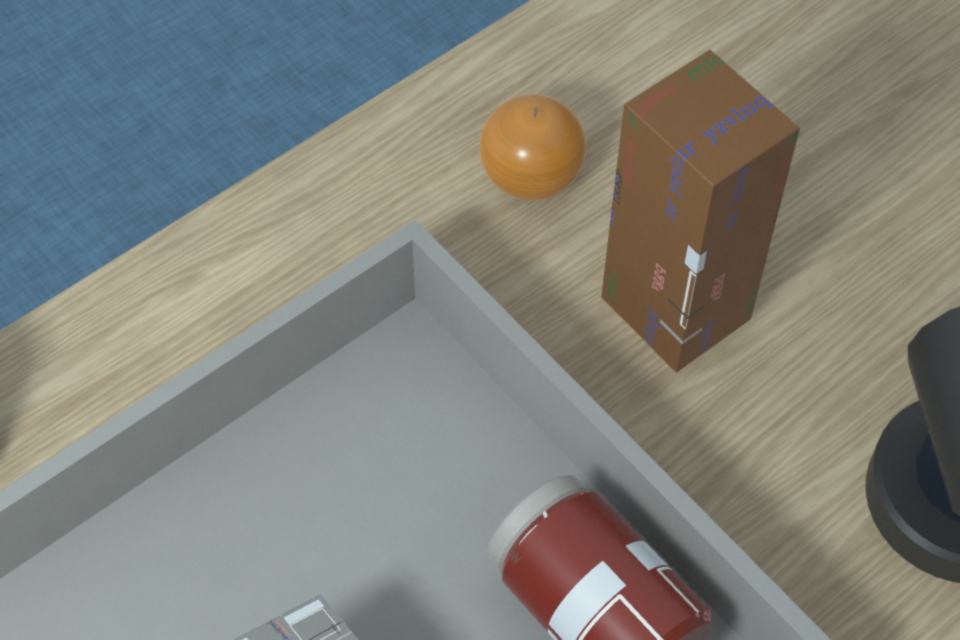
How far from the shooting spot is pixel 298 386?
117.9cm

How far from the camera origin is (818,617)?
3.589 feet

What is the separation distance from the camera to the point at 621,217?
3.701ft

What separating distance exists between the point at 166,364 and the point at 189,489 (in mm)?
101

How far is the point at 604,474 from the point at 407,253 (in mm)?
201

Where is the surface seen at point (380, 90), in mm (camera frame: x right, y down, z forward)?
(-136, -313, 2356)

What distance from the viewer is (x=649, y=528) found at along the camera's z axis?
110.4 centimetres

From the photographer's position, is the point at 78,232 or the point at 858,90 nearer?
the point at 858,90

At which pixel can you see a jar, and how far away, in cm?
(591, 570), 102.0 cm

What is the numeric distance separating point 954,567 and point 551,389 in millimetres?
277

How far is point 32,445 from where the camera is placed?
115.7 cm

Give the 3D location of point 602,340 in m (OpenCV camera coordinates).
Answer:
(0.085, 0.014, 1.204)

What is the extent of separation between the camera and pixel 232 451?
1.152 metres

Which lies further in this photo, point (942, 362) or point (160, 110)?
point (160, 110)

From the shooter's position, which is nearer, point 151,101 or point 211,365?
point 211,365

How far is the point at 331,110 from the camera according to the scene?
7.667ft

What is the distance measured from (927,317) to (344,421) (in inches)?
16.37

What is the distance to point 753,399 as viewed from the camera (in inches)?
46.42
